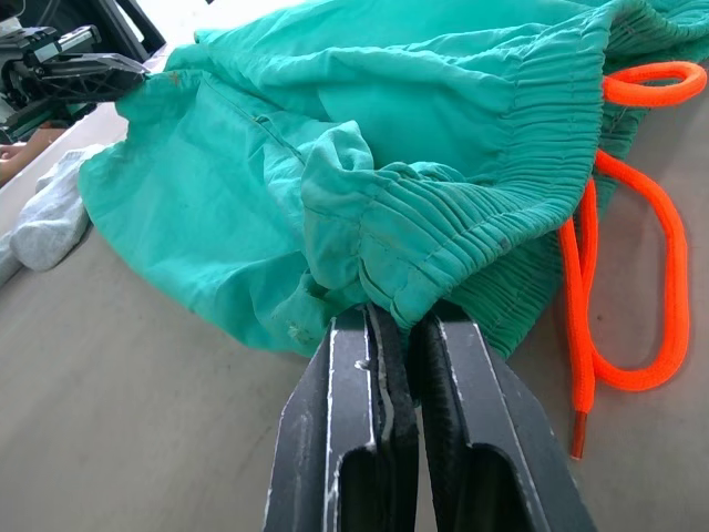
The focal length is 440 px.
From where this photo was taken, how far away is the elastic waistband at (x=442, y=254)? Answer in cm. Looks like 8 cm.
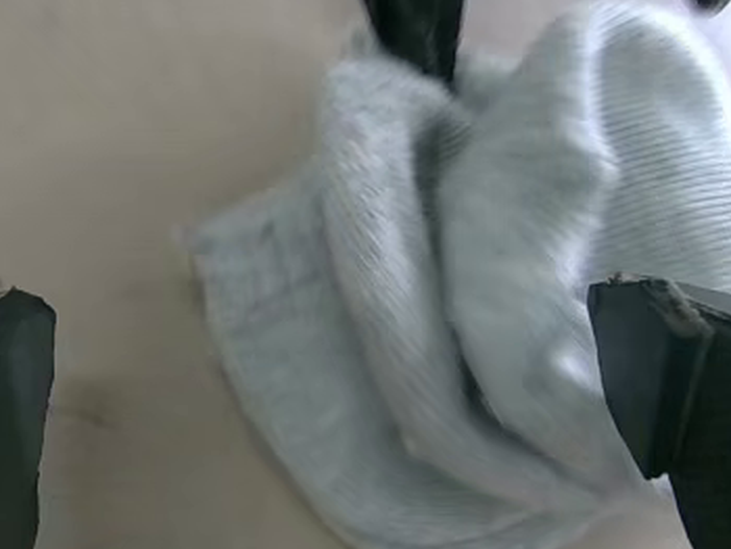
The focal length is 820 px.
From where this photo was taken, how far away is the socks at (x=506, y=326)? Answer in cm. Looks like 11 cm.
